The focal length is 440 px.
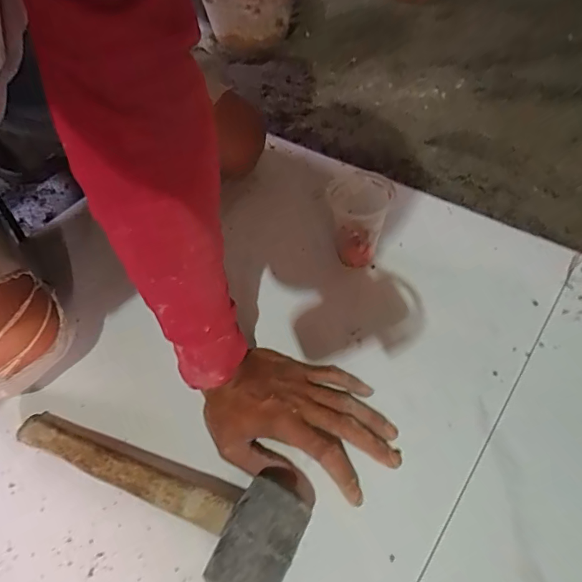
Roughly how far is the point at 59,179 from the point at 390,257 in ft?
1.714

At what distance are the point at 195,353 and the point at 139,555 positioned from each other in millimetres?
171

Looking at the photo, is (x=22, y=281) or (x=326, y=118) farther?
(x=326, y=118)

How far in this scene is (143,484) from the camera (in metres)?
0.362

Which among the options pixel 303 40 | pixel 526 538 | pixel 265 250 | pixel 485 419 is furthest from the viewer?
pixel 303 40

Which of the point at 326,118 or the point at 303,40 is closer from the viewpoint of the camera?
the point at 326,118

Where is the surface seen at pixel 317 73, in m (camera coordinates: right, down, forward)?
(0.052, -0.432, 0.866)

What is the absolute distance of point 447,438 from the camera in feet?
1.289

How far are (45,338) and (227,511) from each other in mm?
222

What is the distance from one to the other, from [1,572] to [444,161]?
71.1 centimetres

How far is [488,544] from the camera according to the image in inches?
13.76

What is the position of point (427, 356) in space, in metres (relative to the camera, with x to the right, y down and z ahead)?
(0.139, 0.067, 0.447)

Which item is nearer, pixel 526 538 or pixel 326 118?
pixel 526 538

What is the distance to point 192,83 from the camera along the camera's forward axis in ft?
0.830

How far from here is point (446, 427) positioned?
15.71 inches

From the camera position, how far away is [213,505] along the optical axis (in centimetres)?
34.6

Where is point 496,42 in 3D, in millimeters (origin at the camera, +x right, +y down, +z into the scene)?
(417, -504, 885)

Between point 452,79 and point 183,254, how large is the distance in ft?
2.347

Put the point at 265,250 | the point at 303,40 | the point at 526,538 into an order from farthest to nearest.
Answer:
the point at 303,40
the point at 265,250
the point at 526,538

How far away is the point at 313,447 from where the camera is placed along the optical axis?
37.2 centimetres

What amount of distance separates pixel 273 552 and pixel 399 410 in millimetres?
170

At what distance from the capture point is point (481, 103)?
749 millimetres

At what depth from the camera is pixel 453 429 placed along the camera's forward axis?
39.6cm
